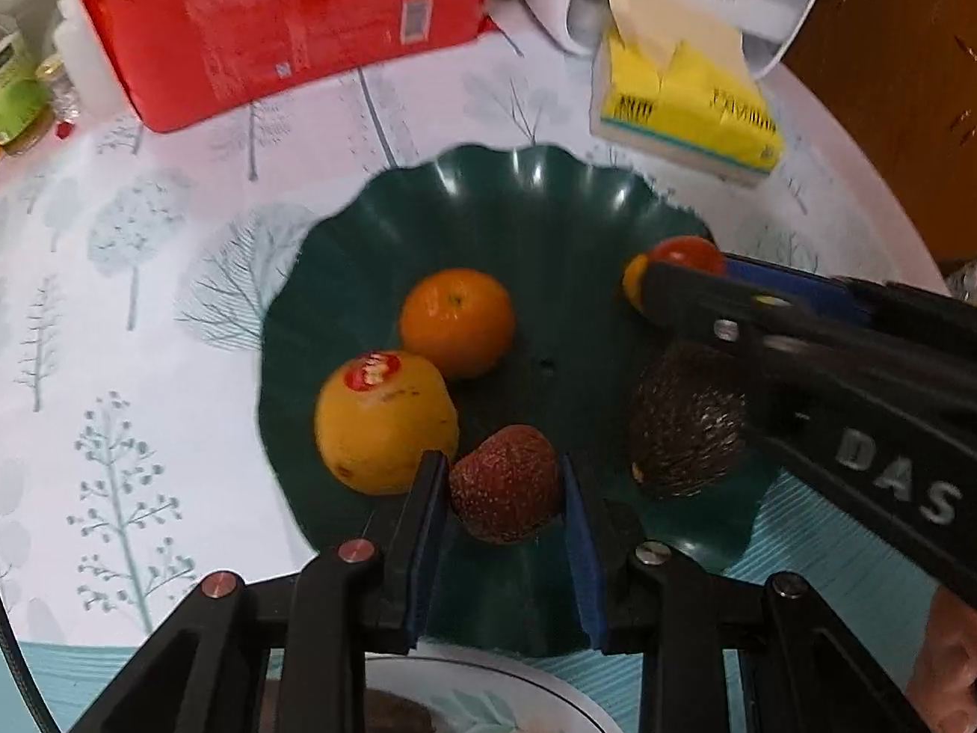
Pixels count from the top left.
Which is closer to where the photo was taken from, the brown oblong fruit at <505, 489> or the dark green wavy plate at <555, 226>?
The brown oblong fruit.
Q: distance between the dark green wavy plate at <555, 226> and the yellow stickered fruit at <385, 408>?
5.6 inches.
the brown oblong fruit at <505, 489> how wide
1.1 inches.
